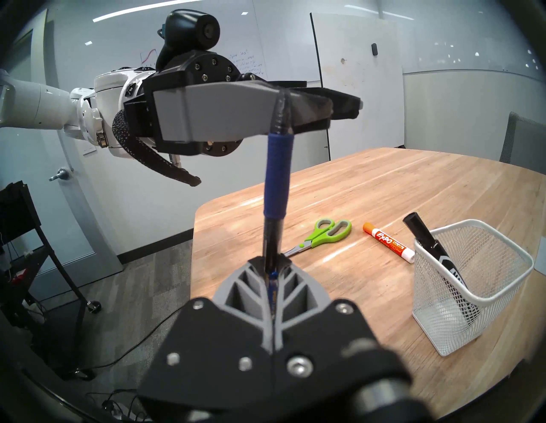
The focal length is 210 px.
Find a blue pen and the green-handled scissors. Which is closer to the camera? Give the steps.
Blue pen: at (281, 132), depth: about 8.5 cm
Green-handled scissors: at (334, 232), depth: about 41.2 cm
Compare the depths: 8.5 < 41.2
Closer to the camera: blue pen
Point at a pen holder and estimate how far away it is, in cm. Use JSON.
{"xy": [452, 312], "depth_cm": 18.2}
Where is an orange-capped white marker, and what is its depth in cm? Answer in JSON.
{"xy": [382, 237], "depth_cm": 34.9}
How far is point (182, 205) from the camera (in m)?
1.913
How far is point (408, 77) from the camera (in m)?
2.189
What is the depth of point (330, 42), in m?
1.732
